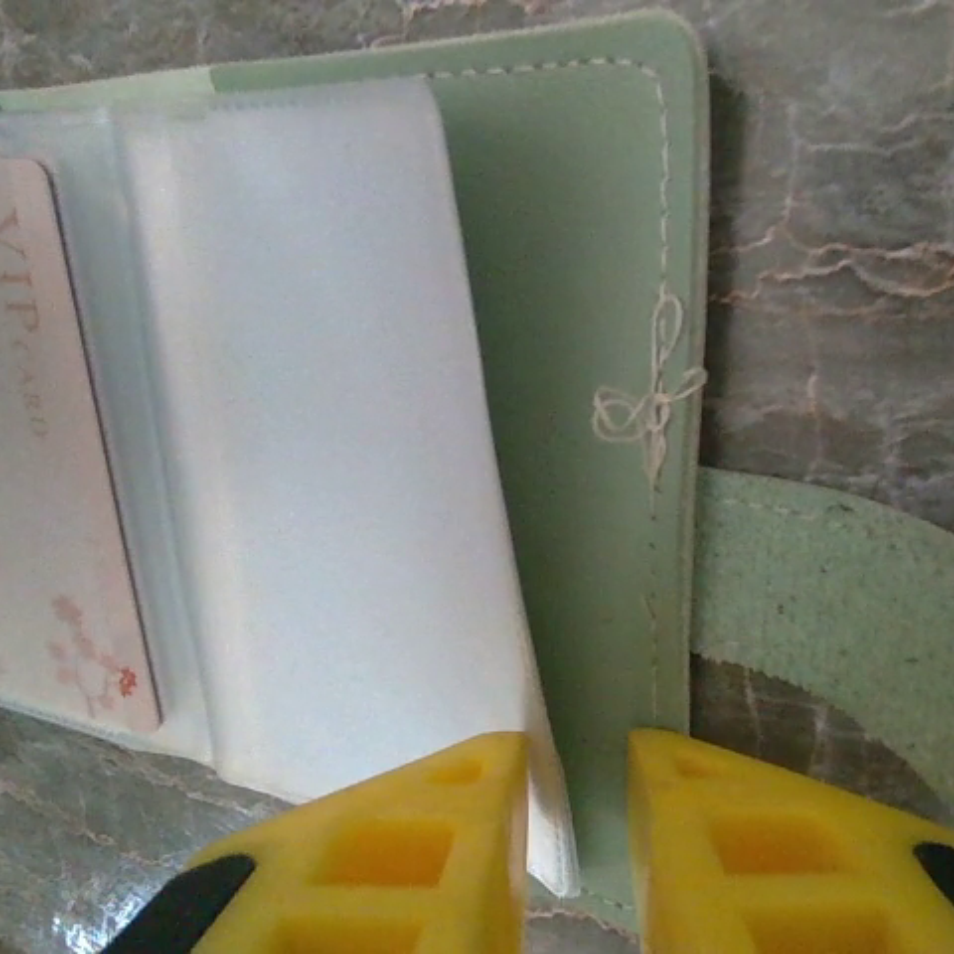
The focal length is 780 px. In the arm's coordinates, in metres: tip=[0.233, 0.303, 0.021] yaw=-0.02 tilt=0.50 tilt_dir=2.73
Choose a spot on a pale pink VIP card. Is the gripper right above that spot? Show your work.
Pale pink VIP card: at (32, 605)
Going straight down, the gripper lands at: (582, 754)
Offset right in the picture ≈ -0.092 m
Offset up in the picture ≈ 0.005 m
Picture right, in the arm's axes = (cos(yaw), sin(yaw)) = (cos(-0.02), sin(-0.02)) = (1.000, -0.020)
Picture up, in the arm's axes = (-sin(yaw), cos(yaw)) = (0.020, 1.000)
Move = offset right * picture right + offset up * picture up = -0.092 * (1.000, -0.020) + 0.005 * (0.020, 1.000) = (-0.092, 0.007) m
New position = tip + move = (0.233, 0.303) + (-0.092, 0.007) = (0.141, 0.310) m
Length of the move = sqrt((-0.092)^2 + 0.007^2) = 0.092 m
Lined up (within 0.02 m)? 0.092 >= 0.02, so no
